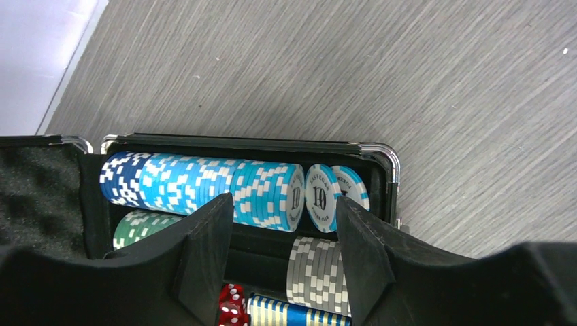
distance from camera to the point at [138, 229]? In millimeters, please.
201 millimeters
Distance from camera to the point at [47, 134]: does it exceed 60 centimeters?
No
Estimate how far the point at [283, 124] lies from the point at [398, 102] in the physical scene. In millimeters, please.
74 millimeters
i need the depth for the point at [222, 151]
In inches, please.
7.3 inches
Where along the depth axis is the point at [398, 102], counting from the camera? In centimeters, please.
17.3 centimeters
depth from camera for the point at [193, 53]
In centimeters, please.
21.6 centimeters
